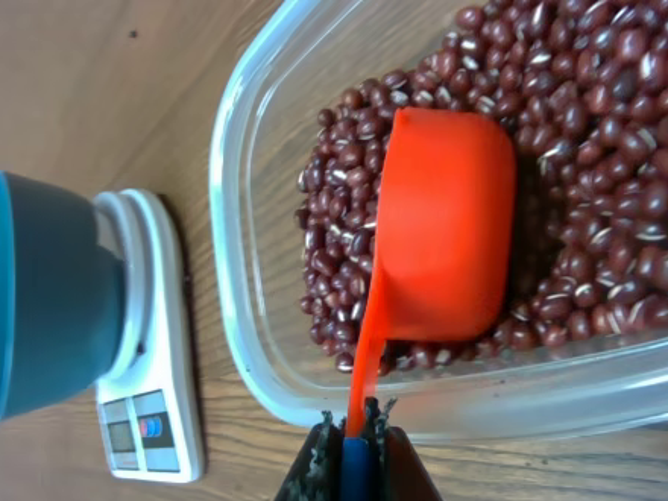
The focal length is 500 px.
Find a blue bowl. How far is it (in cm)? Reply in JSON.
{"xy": [52, 286], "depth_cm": 28.5}
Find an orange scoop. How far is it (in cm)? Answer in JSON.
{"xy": [471, 214], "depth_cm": 11.2}
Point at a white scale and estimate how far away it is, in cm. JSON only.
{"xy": [146, 393], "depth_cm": 34.5}
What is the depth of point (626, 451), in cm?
14.0
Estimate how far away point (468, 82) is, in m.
0.14
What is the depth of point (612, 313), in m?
0.11
